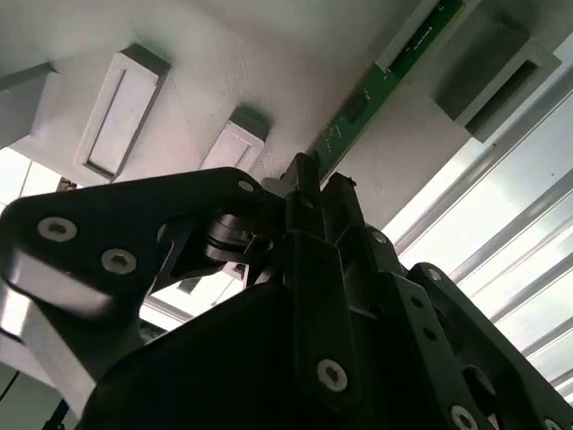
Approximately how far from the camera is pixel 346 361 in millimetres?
70

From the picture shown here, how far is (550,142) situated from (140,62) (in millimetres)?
176

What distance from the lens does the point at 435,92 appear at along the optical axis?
0.15m

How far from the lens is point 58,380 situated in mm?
71

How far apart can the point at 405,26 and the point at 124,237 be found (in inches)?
4.13

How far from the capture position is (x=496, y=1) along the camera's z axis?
13.7cm

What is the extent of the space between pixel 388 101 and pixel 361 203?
2.45 inches

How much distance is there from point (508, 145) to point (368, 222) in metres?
0.07

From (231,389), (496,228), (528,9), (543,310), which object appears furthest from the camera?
(543,310)

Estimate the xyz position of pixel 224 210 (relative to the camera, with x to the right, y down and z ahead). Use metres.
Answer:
(-0.016, -0.001, 0.104)

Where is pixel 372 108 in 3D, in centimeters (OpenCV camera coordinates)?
(3.1, -3.8, 13.8)

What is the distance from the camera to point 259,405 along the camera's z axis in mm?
64

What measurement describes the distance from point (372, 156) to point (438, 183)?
37 mm

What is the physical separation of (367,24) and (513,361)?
12.0cm

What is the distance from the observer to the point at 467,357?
0.10 metres

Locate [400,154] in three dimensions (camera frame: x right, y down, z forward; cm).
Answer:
(5.0, -2.7, 17.1)

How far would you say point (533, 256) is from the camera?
0.20 meters

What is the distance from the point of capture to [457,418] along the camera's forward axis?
6.6 cm

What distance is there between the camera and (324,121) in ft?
0.54

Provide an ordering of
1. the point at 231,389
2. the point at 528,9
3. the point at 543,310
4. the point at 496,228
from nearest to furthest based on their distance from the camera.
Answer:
the point at 231,389
the point at 528,9
the point at 496,228
the point at 543,310

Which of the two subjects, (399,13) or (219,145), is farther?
(219,145)

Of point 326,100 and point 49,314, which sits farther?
point 326,100

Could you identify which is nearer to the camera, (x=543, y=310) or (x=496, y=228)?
(x=496, y=228)
